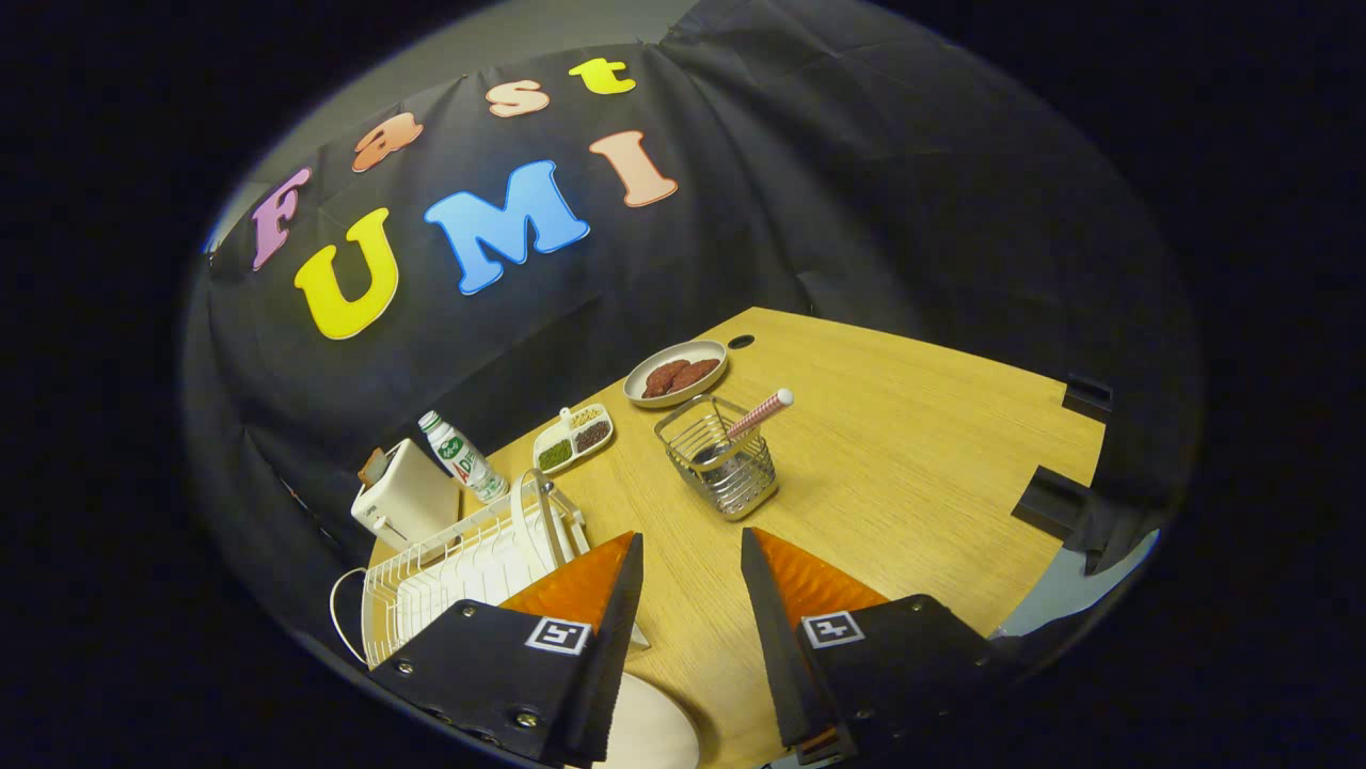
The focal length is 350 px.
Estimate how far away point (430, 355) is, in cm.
64.4
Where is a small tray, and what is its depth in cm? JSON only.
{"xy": [573, 439], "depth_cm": 55.4}
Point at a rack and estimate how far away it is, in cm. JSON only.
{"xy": [470, 566], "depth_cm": 34.8}
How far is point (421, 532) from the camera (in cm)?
35.8
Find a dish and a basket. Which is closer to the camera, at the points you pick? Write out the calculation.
Dish: at (677, 373), depth ~ 61.5 cm
Basket: at (720, 459), depth ~ 26.6 cm
Compare the depths: 26.6 < 61.5
Closer: basket
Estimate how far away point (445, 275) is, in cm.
61.5
